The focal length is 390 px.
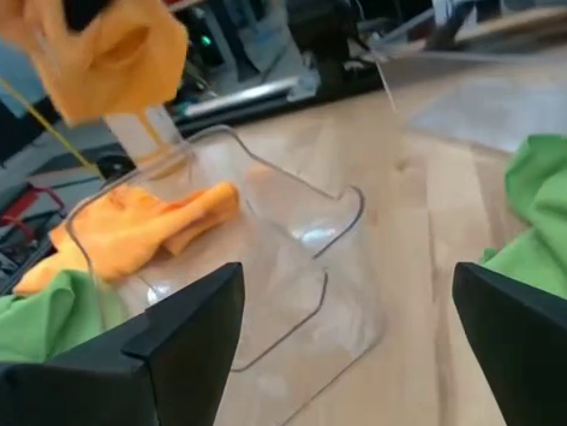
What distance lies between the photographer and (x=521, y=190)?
30.2 centimetres

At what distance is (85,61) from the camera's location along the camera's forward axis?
0.701ft

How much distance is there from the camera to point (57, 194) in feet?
12.204

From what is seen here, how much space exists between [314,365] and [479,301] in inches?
7.85

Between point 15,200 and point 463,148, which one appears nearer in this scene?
point 463,148

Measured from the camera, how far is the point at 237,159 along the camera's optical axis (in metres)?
0.595

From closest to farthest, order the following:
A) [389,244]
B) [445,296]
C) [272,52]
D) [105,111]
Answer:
[105,111]
[445,296]
[389,244]
[272,52]

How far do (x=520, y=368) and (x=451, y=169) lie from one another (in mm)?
335

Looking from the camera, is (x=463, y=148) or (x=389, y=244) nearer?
(x=389, y=244)

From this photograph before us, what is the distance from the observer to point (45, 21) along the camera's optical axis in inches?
7.98

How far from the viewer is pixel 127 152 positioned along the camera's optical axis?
2.068ft

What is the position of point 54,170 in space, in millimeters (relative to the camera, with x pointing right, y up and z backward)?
(-2439, 455, -4350)

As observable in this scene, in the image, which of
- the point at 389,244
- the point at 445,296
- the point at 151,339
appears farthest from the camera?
the point at 389,244

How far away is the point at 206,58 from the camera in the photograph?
15.123 feet

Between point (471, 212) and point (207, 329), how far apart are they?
0.988ft

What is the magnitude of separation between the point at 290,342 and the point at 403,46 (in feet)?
1.401

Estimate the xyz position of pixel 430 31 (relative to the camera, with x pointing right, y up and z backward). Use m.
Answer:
(0.199, 0.245, -0.512)

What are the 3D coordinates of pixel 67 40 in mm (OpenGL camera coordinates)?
(-108, 87, -205)

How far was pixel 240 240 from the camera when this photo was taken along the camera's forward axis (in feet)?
1.392

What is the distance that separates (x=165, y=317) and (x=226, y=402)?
229mm

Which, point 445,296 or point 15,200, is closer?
point 445,296

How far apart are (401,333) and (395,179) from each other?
18.6cm

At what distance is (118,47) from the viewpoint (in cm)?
22.1
